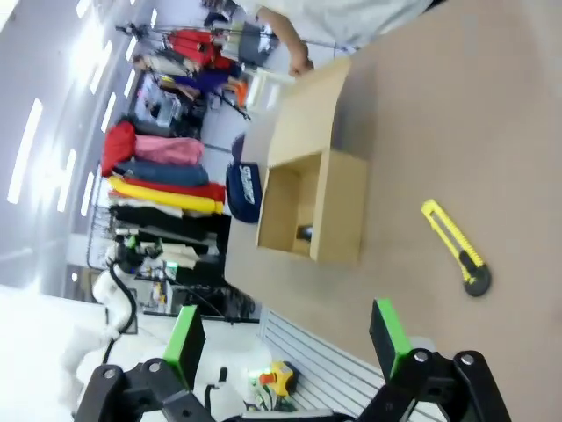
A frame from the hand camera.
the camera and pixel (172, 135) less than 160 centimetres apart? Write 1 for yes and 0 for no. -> 0
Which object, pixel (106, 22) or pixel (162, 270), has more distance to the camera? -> Pixel (106, 22)
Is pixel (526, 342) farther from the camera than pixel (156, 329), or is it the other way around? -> Pixel (156, 329)
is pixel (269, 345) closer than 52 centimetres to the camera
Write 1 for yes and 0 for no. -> 0
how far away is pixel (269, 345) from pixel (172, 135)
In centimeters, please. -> Approximately 168.8 centimetres
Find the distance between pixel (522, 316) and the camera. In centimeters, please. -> Approximately 25.7 centimetres
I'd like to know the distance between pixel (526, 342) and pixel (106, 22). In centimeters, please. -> Approximately 566.5 centimetres
